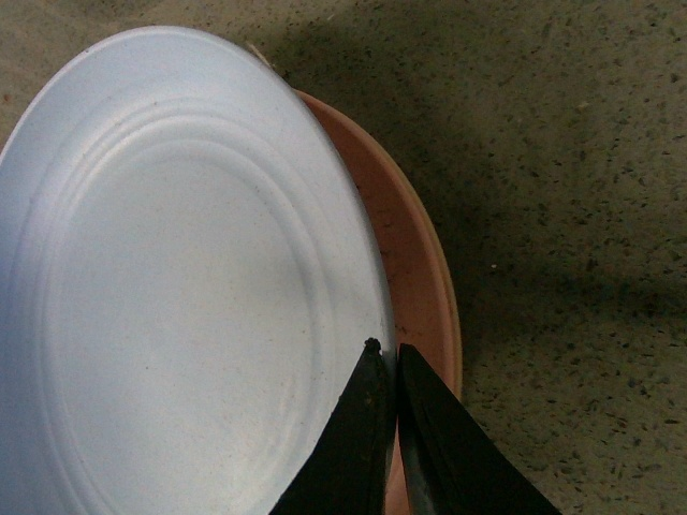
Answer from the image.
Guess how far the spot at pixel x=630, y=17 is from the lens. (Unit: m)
0.141m or so.

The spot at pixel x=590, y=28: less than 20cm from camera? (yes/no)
Yes.

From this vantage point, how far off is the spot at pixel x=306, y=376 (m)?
Close to 0.127m.

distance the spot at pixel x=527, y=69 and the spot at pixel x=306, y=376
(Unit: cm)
That's roughly 13.3cm.

